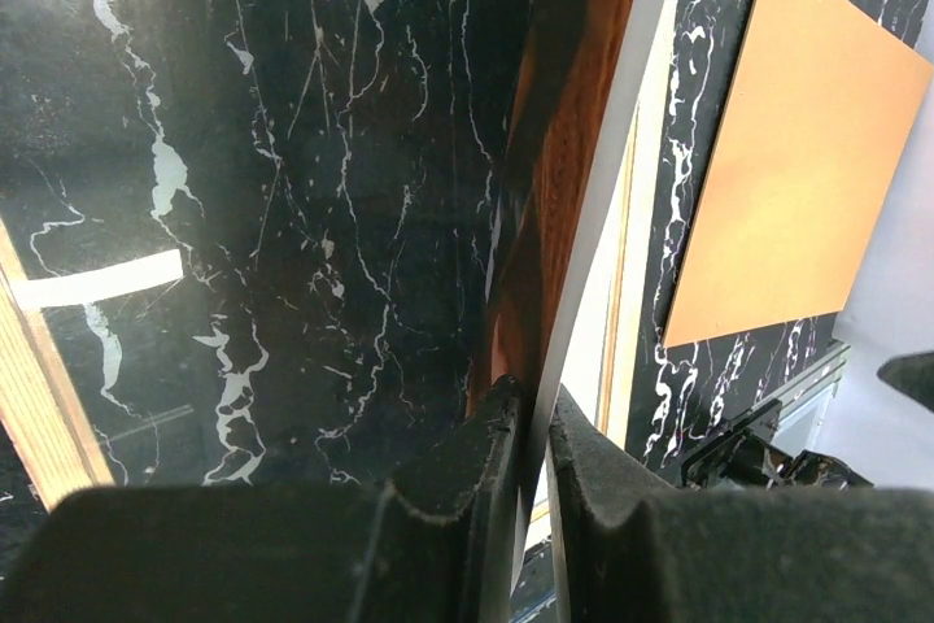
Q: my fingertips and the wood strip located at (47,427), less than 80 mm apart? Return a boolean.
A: False
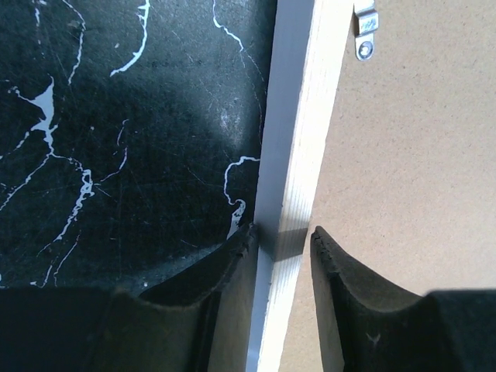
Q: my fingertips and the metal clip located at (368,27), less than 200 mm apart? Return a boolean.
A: True
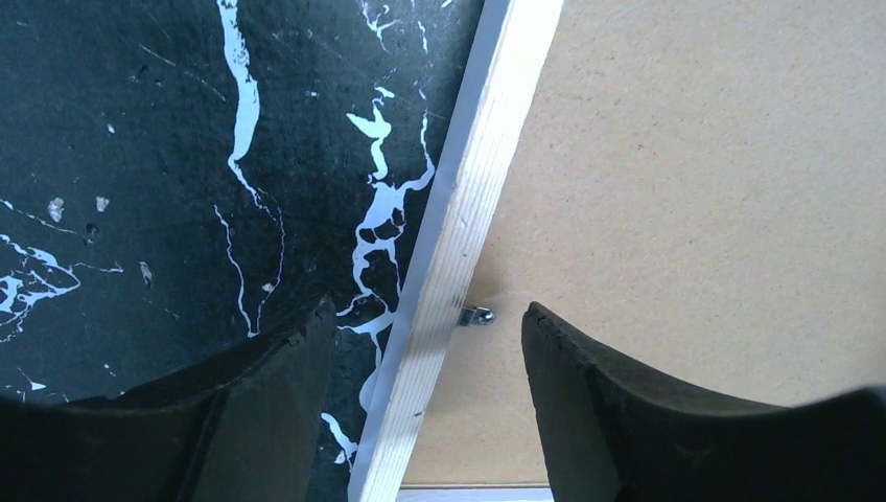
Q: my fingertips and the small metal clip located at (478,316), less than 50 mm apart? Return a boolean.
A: True
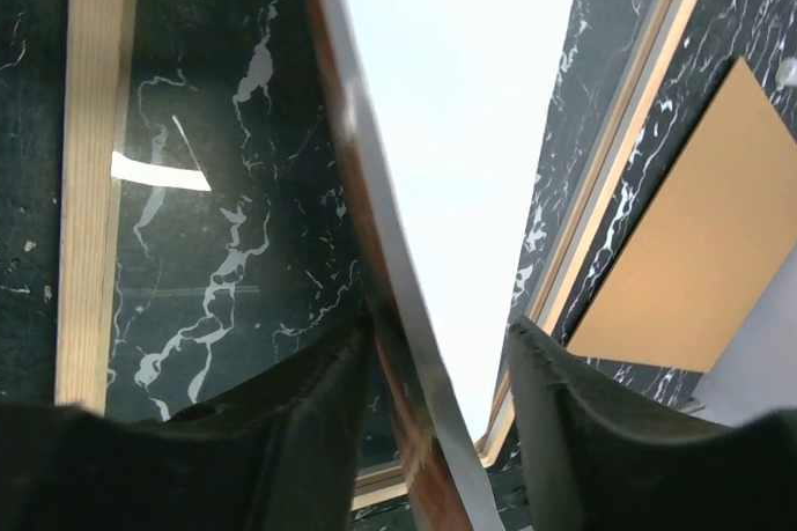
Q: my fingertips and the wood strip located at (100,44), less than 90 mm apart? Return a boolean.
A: False
